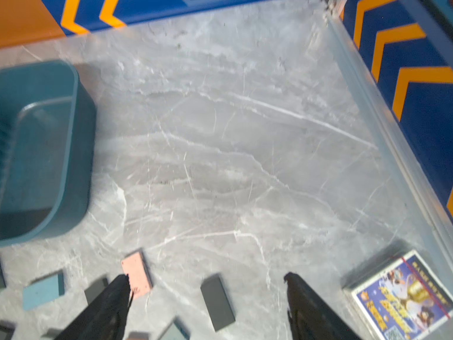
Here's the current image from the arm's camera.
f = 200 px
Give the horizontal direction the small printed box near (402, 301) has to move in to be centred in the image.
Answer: left
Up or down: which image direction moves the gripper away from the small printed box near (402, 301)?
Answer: up
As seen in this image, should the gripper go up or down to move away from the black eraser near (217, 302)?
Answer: up
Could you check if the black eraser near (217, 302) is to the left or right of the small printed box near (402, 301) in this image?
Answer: left
